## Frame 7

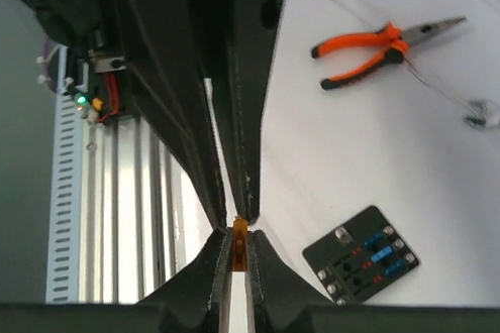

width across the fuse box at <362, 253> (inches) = 3.4
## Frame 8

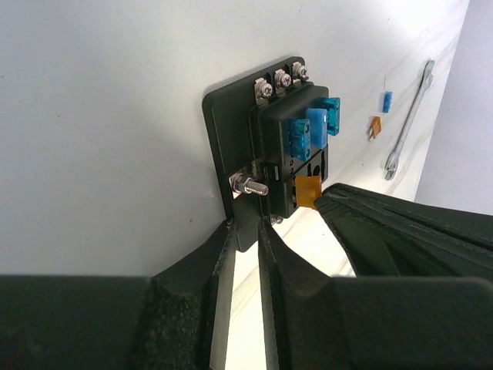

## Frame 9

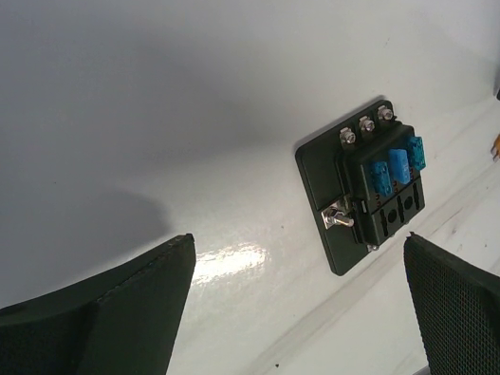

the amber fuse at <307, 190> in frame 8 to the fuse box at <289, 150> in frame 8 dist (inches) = 1.0
